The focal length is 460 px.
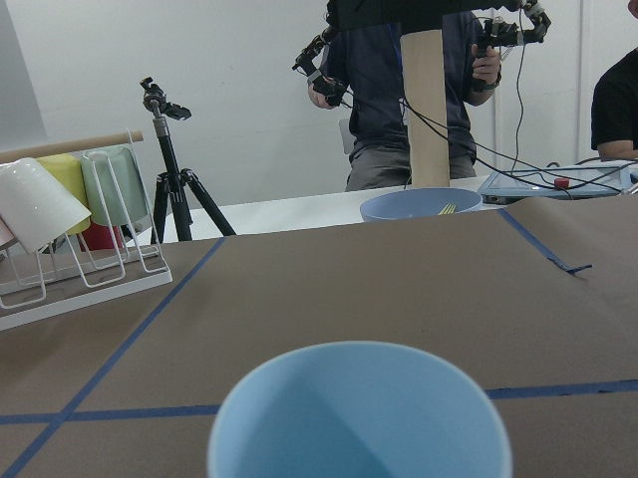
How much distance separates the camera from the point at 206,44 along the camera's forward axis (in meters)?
2.347

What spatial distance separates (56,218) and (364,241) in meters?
0.348

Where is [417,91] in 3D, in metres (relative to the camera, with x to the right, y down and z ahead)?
(0.245, -0.378, 1.164)

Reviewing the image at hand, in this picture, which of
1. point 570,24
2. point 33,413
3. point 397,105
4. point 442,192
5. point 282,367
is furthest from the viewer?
point 570,24

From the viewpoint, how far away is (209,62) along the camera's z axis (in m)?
2.372

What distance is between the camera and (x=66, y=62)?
238.3cm

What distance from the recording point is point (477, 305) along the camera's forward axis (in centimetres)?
39.4

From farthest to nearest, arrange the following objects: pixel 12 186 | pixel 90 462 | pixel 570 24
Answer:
pixel 570 24 → pixel 12 186 → pixel 90 462

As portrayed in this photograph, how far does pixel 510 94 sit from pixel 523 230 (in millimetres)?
2105

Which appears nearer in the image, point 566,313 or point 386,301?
point 566,313

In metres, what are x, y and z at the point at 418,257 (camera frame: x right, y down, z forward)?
(0.109, 0.018, 0.515)

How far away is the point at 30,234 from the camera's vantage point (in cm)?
46.8

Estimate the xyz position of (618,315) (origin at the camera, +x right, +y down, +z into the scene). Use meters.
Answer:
(0.225, 0.055, 0.348)

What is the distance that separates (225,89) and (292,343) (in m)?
2.266

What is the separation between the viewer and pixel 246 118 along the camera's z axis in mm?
2459

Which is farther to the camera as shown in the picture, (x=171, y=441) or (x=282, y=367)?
(x=171, y=441)

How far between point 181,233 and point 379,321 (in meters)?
0.514

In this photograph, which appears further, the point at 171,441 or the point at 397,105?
the point at 397,105

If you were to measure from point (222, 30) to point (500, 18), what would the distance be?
4.998 feet

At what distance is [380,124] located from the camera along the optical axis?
1.523 meters

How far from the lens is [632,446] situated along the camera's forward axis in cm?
23.1

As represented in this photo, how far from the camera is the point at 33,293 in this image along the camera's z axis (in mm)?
556

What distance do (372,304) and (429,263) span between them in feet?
0.340
